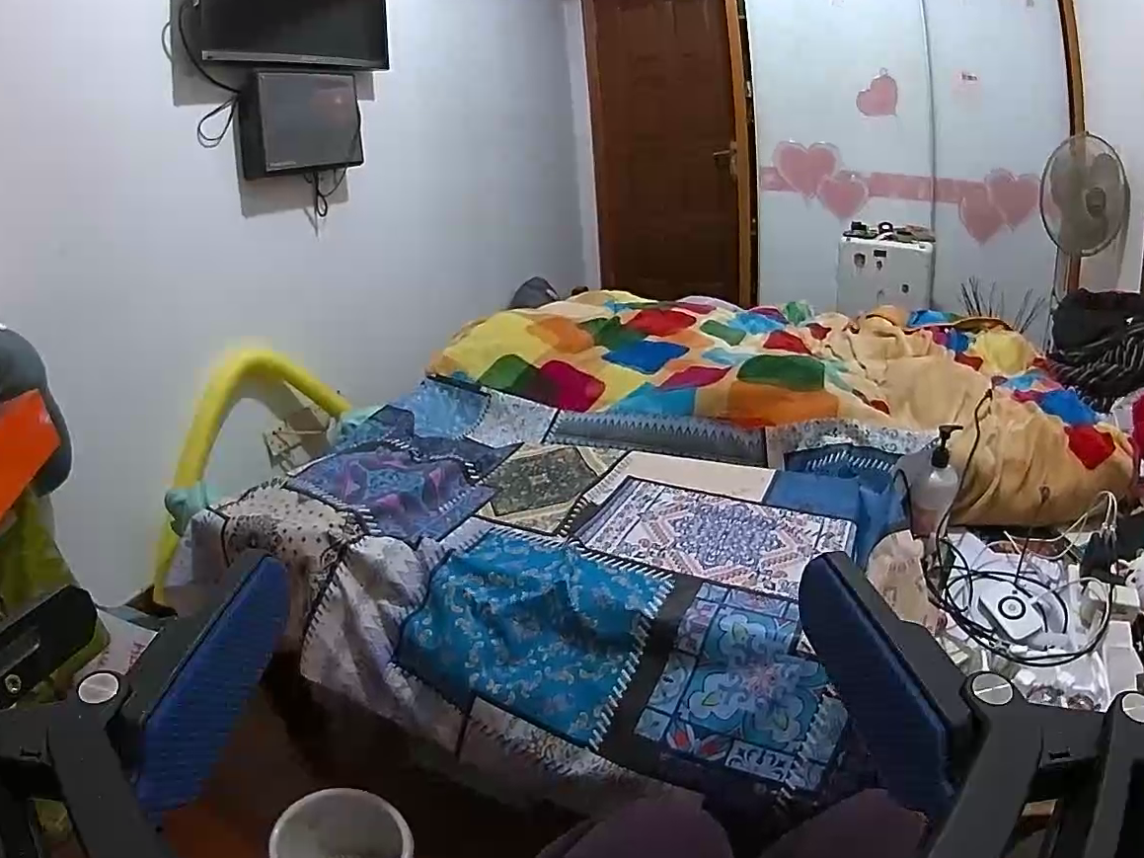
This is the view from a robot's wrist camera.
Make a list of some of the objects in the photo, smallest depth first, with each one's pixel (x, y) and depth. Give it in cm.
patchwork quilt: [585, 612]; 60.3 cm
colorful patterned blanket: [1029, 450]; 71.4 cm
patchwork quilt: [708, 357]; 120.8 cm
yellow foam tube: [241, 366]; 140.7 cm

